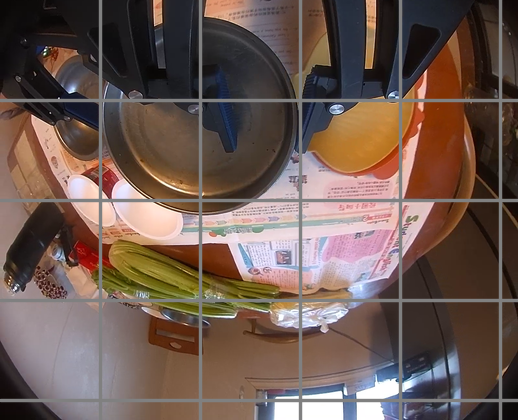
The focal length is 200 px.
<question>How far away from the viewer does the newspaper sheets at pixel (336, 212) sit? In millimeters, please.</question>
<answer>282</answer>
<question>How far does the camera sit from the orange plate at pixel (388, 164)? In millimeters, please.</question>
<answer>194</answer>
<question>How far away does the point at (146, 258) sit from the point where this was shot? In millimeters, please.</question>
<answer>349</answer>
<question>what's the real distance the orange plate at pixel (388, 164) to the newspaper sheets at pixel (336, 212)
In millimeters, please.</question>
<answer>112</answer>
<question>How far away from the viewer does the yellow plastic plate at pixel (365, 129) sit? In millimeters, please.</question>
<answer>183</answer>
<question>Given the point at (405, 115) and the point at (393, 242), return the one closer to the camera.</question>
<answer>point at (405, 115)</answer>
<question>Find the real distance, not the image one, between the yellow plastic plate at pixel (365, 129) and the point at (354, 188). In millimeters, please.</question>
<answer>95</answer>
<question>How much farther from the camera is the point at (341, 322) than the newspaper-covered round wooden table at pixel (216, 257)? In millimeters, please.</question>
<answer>660</answer>
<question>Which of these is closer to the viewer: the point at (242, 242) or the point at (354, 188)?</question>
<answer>point at (354, 188)</answer>
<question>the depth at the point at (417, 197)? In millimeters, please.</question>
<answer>258</answer>
